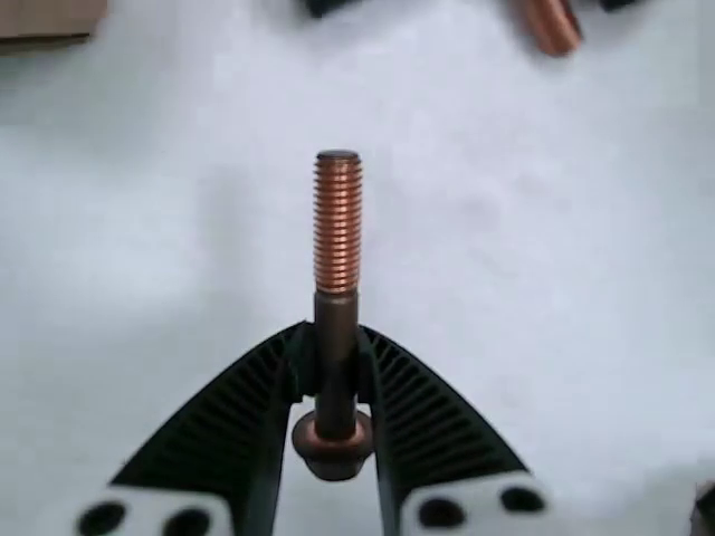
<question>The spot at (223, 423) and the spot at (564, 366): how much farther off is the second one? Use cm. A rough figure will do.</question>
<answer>The spot at (564, 366) sits 9 cm further back.</answer>
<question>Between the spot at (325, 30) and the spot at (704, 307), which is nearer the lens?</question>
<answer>Closer: the spot at (325, 30)</answer>
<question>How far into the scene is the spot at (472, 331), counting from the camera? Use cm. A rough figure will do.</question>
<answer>18 cm.</answer>
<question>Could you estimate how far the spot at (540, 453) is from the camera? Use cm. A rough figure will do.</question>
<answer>Approximately 20 cm.</answer>
